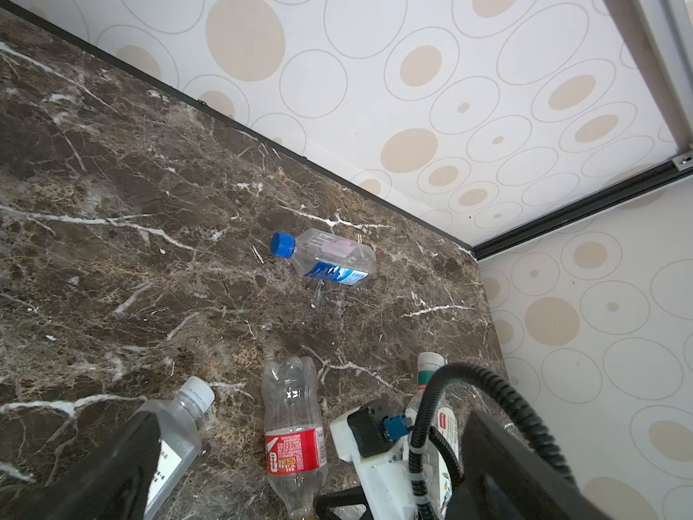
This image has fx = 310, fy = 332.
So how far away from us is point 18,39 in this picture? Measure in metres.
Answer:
approx. 0.287 m
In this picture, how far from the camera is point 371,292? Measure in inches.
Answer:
approx. 20.8 in
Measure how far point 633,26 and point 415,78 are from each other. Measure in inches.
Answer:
approx. 10.6 in
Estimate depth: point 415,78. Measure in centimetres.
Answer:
approx. 47.7 cm
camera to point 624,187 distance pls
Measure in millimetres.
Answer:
approx. 717 mm
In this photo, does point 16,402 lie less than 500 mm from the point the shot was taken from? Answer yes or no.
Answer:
yes
